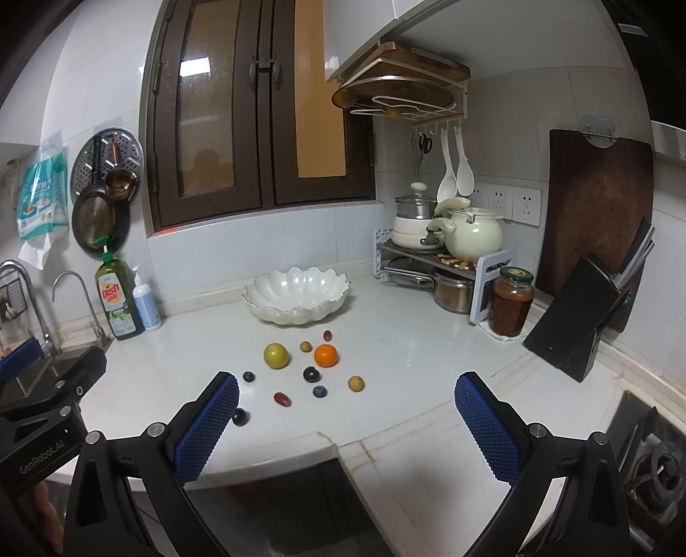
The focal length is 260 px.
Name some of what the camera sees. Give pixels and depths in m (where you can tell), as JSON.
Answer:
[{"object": "dark cherry", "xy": [240, 417], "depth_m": 0.353}, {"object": "bench", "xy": [407, 364], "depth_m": 0.483}, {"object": "empty white bowl", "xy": [296, 300]}]

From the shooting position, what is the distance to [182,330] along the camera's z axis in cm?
61.4

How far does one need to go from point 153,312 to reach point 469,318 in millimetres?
862

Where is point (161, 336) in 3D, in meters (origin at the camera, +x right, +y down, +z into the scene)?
(-0.507, 0.113, 0.589)

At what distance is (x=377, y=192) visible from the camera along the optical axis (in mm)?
903

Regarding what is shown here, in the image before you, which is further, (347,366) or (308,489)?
(347,366)

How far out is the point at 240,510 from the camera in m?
0.29

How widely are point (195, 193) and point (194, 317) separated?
0.39m

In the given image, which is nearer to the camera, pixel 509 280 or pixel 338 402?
pixel 338 402

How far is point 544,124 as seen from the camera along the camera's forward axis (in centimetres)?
40.0

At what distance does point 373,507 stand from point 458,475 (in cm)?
11.4

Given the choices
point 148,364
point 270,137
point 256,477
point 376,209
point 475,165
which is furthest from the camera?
point 376,209

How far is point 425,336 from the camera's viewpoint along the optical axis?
1.857 feet

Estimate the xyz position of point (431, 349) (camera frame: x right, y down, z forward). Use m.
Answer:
(0.176, 0.113, 0.519)

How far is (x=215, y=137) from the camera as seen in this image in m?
0.65

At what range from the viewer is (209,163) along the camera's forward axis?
26.54 inches

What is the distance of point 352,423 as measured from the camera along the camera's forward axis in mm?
361

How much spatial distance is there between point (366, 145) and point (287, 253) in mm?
476
